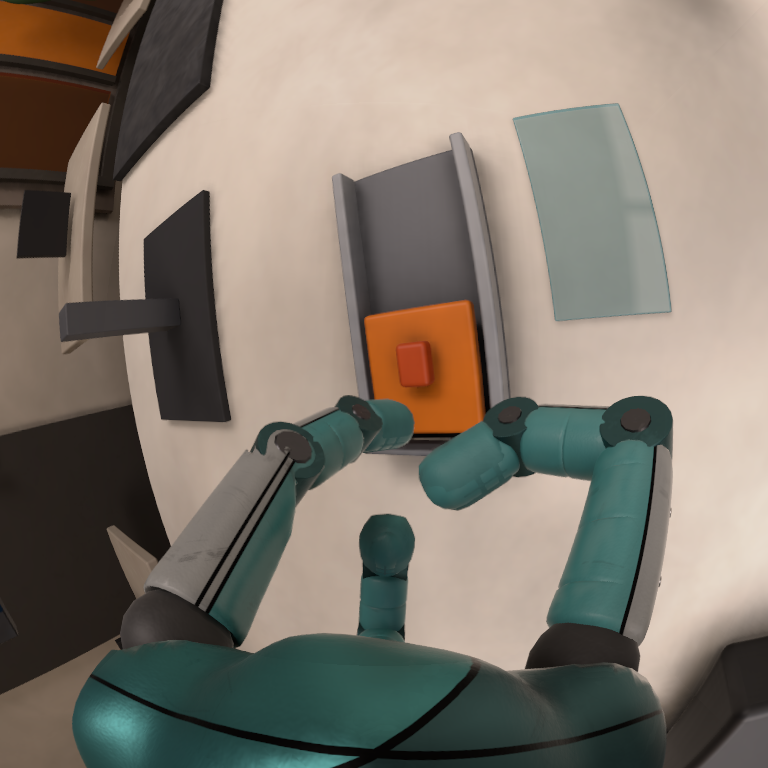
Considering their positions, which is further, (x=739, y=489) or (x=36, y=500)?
(x=36, y=500)

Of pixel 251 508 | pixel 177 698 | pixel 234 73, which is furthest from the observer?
pixel 234 73

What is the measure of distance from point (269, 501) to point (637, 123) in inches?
10.08

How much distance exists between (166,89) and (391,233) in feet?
1.483

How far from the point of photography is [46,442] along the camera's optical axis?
1144 mm

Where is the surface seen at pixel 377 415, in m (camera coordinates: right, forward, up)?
(-0.002, 0.121, -0.011)

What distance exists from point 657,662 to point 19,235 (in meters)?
1.839

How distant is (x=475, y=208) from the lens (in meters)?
0.170

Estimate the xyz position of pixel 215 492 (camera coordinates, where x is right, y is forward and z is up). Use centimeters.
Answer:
(-3.5, 6.7, -2.3)

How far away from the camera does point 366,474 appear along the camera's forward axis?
0.862ft

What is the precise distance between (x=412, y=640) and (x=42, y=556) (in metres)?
1.904

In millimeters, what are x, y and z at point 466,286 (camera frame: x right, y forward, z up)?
(47, 198, 56)

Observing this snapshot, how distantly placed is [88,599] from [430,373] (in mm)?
2143

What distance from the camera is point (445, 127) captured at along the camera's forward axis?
0.191 metres

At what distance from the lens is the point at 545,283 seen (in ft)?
0.601

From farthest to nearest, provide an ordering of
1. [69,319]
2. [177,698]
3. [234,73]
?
[234,73] → [69,319] → [177,698]

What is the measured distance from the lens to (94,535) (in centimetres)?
129.2

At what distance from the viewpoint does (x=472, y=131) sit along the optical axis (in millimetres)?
183

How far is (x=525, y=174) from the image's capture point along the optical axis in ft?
0.575

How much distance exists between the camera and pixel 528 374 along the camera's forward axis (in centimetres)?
19.6

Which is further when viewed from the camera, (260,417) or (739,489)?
(260,417)

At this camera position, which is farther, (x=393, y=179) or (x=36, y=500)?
(x=36, y=500)

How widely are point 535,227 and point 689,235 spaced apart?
9.4 centimetres
